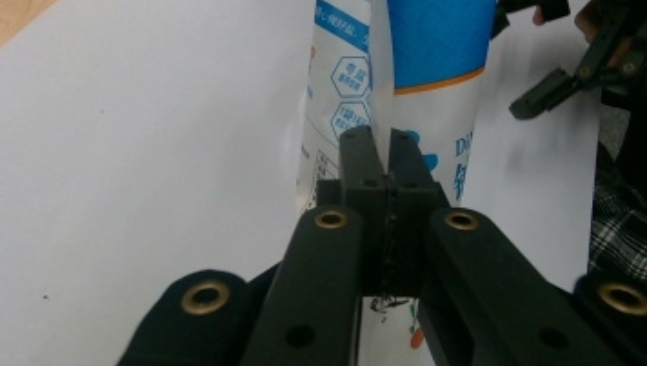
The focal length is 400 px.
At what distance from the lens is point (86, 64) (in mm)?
349

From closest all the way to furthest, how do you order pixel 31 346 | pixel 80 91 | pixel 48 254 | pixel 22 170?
pixel 31 346
pixel 48 254
pixel 22 170
pixel 80 91

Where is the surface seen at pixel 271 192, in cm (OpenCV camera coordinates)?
(-3.6, 0.6, 28.2)

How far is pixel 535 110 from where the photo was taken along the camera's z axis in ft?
0.799

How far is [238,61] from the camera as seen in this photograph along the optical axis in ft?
1.129

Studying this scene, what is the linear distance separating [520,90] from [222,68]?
25.5 cm

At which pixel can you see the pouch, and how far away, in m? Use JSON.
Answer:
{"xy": [417, 51], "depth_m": 0.117}

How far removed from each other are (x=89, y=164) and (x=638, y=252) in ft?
1.460

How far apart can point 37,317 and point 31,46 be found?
0.818 ft

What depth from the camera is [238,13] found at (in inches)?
14.74

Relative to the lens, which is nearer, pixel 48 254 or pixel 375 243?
pixel 375 243

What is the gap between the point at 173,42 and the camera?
1.175 ft

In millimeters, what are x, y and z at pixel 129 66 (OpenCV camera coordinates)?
(-166, -101, 346)

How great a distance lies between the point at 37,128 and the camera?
1.041ft

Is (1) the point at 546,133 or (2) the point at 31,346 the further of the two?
(1) the point at 546,133

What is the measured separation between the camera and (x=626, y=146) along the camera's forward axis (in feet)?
1.513

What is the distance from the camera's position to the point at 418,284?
89 mm

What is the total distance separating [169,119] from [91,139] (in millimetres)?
59
